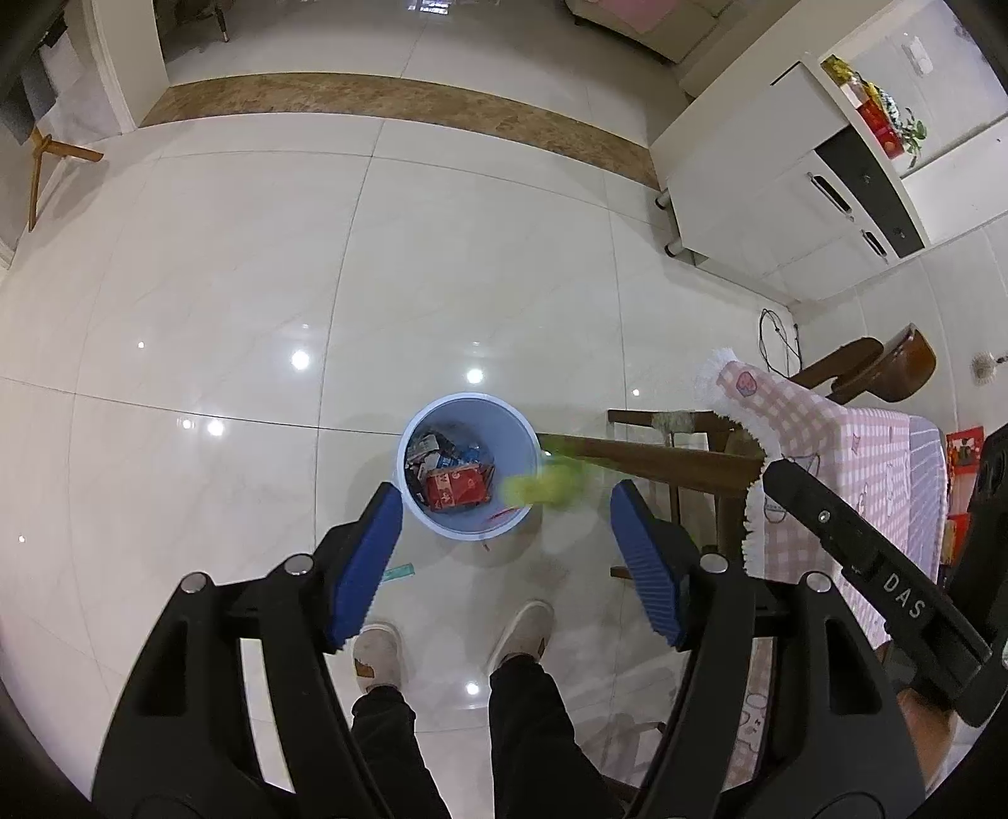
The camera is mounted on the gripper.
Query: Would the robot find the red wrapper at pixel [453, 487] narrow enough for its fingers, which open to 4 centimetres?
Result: No.
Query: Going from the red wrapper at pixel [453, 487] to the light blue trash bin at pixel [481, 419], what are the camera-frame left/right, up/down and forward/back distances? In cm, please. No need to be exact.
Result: right: 6; up: 14; back: 2
